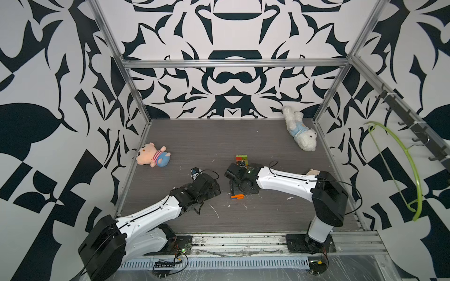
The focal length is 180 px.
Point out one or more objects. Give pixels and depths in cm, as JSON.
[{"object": "green plastic hoop", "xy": [370, 128], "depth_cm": 80.5}, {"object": "white slotted cable duct", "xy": [181, 263], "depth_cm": 70.8}, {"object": "white plush dog blue shirt", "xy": [305, 136], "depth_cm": 102.0}, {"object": "pink plush pig toy", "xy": [147, 153], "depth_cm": 94.9}]
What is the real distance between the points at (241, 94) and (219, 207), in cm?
68.9
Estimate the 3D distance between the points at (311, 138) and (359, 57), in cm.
46.4
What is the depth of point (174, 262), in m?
0.720
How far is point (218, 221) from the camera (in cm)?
82.0
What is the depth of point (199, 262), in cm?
71.6
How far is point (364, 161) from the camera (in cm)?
85.9
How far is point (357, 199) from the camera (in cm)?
90.7
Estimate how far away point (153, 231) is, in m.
0.624
